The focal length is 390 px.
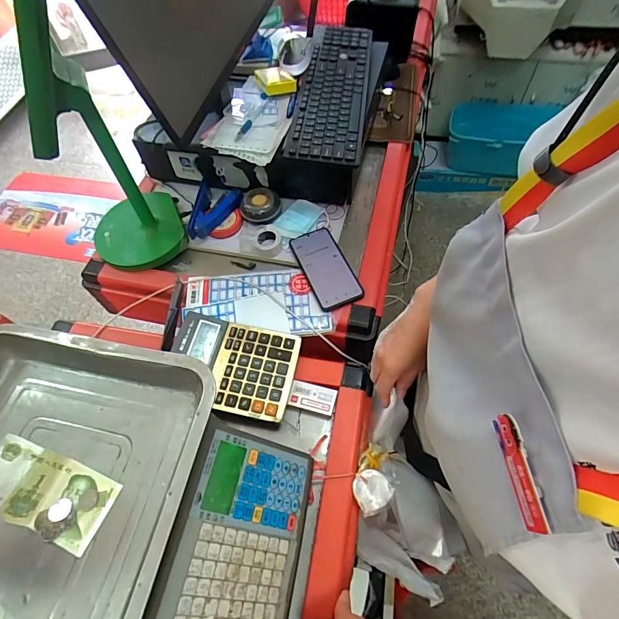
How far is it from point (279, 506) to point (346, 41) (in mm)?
833

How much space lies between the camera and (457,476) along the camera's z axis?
12.90 inches

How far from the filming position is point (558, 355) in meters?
0.24

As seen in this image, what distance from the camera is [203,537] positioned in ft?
1.27

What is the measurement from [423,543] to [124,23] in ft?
3.55

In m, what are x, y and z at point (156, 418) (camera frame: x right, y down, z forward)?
(-0.157, 0.112, 0.404)

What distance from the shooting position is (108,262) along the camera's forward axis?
709mm

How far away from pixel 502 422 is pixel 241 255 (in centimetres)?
54.6

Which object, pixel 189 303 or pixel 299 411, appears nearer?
pixel 299 411

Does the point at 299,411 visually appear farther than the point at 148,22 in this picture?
No

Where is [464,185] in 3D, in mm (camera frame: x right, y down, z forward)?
(671, -539, 1699)

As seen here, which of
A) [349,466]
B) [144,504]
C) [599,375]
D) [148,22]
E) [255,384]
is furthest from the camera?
[148,22]

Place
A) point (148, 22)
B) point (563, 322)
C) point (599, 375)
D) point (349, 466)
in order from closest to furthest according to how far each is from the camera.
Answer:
point (599, 375) < point (563, 322) < point (349, 466) < point (148, 22)

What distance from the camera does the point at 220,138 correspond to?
0.68 meters

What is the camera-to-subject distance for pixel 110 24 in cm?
80.6

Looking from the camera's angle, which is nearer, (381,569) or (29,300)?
(381,569)

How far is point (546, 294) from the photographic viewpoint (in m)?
0.25

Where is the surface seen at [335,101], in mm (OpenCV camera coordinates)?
(46, -374, 705)

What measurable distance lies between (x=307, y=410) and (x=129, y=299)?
39.9 centimetres

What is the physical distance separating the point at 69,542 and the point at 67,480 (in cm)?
5.4

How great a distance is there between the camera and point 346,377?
58.3cm

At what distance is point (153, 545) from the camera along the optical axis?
0.31 metres

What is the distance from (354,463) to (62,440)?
34.2 centimetres
